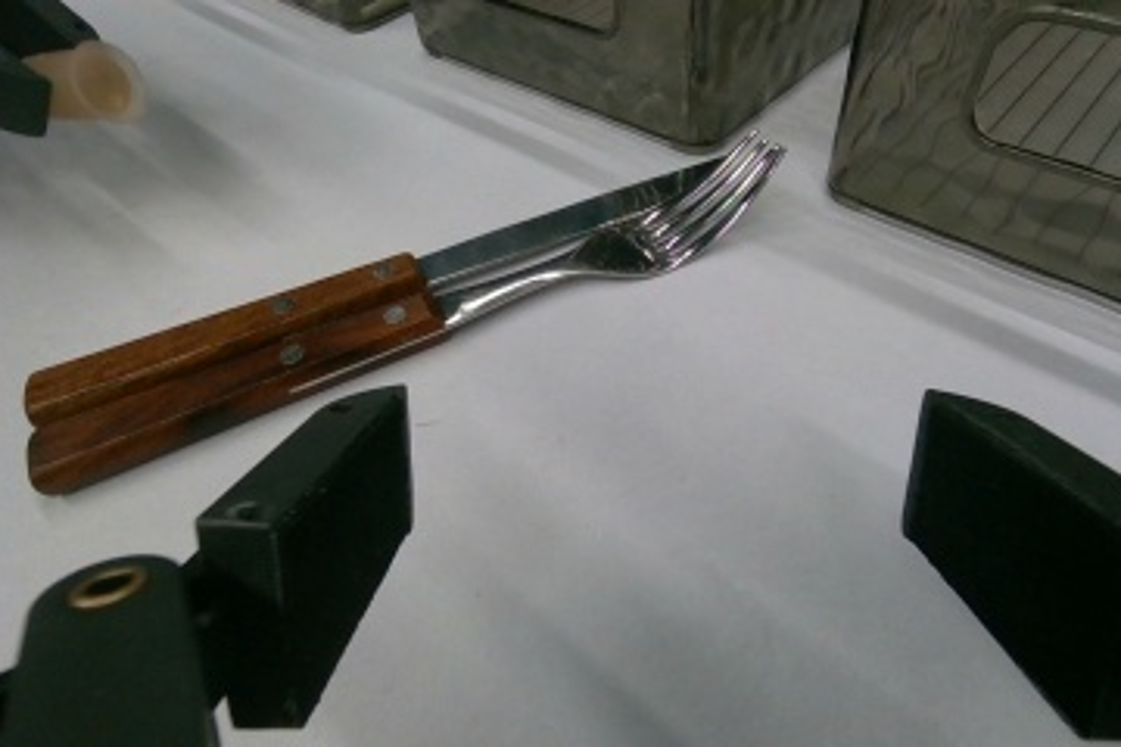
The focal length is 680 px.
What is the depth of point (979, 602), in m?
0.08
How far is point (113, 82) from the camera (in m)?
0.19
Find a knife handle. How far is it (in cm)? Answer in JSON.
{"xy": [113, 437], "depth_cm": 15.3}
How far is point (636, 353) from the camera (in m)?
0.17
